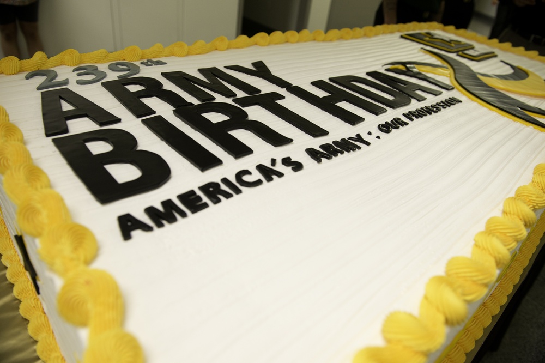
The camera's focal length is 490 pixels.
The Euclidean distance from the yellow buttercream swirl at (67, 247) to the point at (396, 195) measures 269 mm.
Between the point at (182, 201) and the point at (243, 165), the distance is 76 mm.
The z-distance from the camera to the yellow buttercream swirl at (67, 247) is 321 mm.
